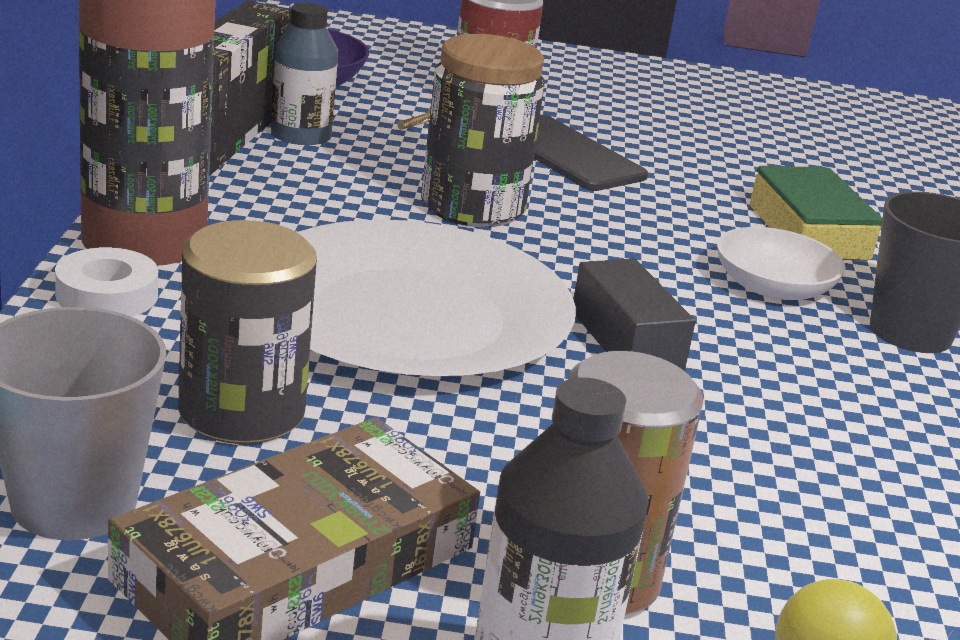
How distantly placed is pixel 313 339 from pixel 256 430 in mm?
107

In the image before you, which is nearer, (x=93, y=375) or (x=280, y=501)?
(x=280, y=501)

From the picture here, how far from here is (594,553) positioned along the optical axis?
0.612 meters

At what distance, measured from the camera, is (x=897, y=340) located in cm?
103.3

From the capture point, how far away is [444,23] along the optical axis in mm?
4017

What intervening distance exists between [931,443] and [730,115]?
1.900 ft

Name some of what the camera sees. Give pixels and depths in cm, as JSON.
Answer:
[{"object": "cup", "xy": [918, 272], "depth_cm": 99.8}, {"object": "bottle", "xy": [304, 78], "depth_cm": 120.1}]

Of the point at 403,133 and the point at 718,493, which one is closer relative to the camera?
the point at 718,493

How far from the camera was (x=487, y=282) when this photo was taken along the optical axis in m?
1.030

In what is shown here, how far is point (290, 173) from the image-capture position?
3.852 ft

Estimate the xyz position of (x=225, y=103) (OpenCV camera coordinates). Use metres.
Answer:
(-0.201, -0.171, 1.147)

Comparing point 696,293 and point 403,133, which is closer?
point 696,293

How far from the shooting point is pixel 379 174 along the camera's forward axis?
1194 mm

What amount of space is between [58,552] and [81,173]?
1.159ft

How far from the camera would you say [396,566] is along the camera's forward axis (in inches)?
28.68

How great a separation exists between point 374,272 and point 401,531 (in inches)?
13.46

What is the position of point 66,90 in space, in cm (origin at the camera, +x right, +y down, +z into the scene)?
(-92.1, -51.1, 323.8)

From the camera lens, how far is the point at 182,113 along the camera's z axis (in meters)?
0.963
